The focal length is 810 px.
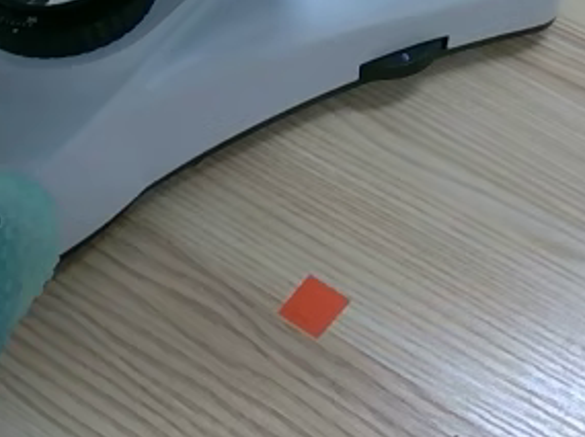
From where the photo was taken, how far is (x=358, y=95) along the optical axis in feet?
1.159

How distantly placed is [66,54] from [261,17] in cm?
6.9

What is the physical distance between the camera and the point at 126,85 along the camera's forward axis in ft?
0.904

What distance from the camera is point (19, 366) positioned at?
0.299 m

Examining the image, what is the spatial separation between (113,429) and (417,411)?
104mm

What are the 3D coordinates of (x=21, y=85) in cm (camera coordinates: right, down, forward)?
(-8.6, -4.3, 27.4)

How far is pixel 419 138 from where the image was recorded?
341 mm

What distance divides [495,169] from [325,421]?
0.127 metres

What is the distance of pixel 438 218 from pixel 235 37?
106mm

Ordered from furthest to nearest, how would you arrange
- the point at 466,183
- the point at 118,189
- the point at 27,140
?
the point at 466,183, the point at 118,189, the point at 27,140

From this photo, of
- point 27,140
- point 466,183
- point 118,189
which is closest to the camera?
point 27,140

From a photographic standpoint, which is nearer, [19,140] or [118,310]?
[19,140]

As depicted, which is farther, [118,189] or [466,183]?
[466,183]

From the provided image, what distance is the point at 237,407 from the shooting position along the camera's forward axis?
0.287 m

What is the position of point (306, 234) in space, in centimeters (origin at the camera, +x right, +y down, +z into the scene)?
(0.6, 0.6, 32.0)

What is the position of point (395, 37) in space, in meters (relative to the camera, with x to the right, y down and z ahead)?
(0.042, -0.074, 0.326)

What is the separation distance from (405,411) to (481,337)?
0.133ft

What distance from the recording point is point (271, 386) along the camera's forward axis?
0.951 feet

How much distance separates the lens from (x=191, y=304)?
0.307 meters

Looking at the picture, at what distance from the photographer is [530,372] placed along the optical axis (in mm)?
287

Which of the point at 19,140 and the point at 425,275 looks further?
the point at 425,275

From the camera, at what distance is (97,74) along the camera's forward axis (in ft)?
0.894

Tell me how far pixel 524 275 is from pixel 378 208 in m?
0.064
